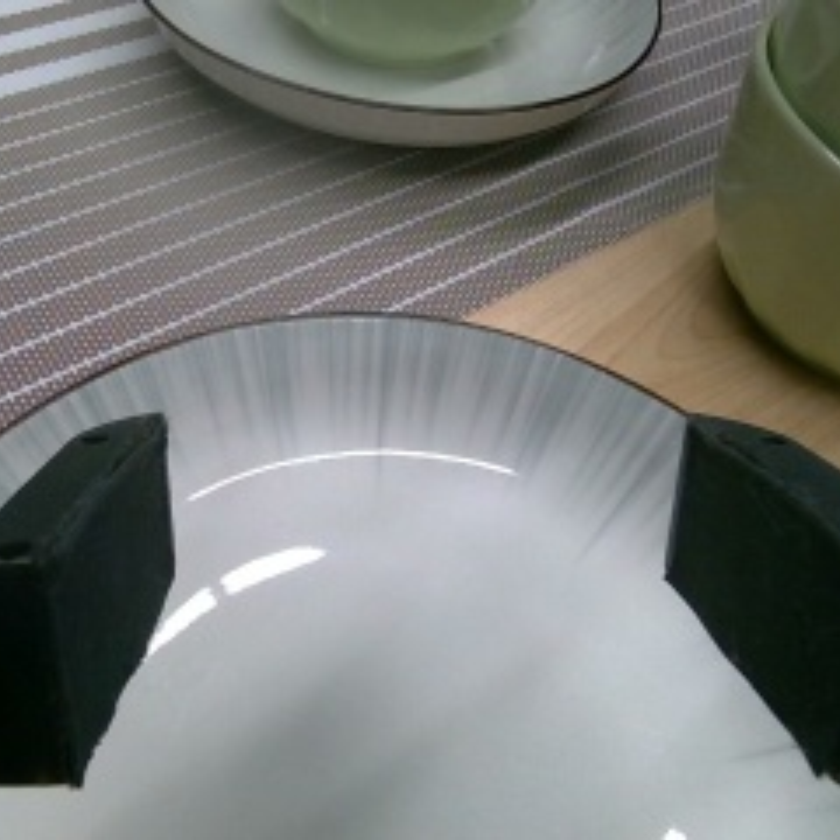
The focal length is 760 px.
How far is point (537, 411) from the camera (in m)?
0.156
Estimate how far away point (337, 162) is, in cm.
24.1
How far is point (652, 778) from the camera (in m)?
0.143
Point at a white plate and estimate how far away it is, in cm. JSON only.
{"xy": [495, 113], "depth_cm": 21.0}
